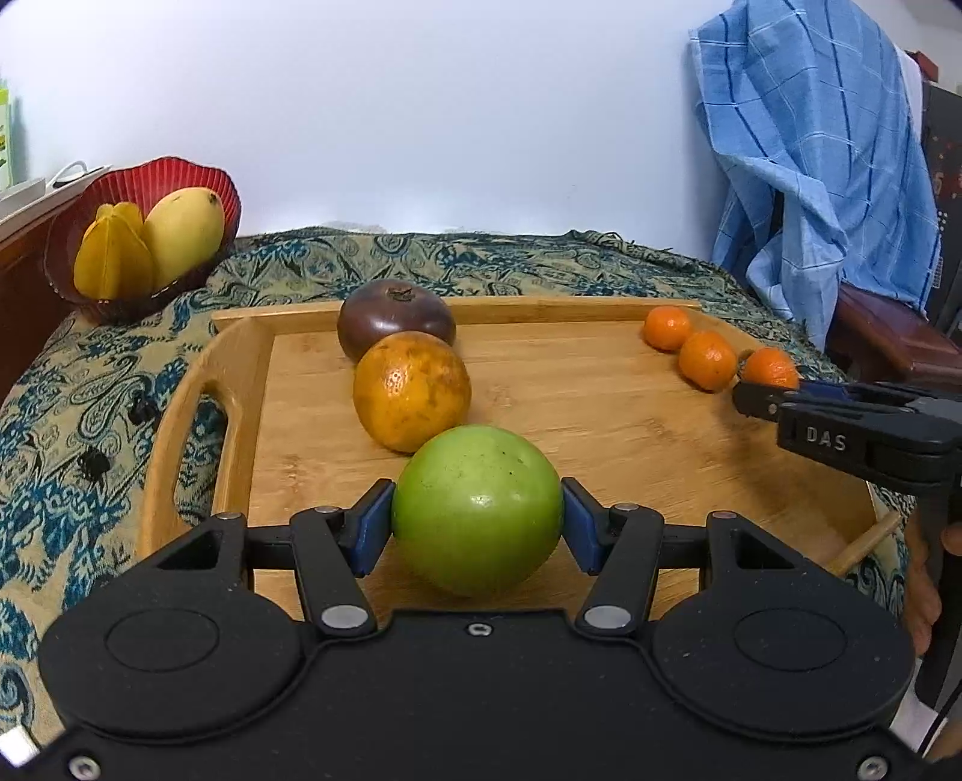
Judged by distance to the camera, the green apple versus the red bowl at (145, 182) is closer.
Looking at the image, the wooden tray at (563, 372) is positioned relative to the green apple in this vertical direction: up.
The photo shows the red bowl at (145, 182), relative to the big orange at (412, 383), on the left.
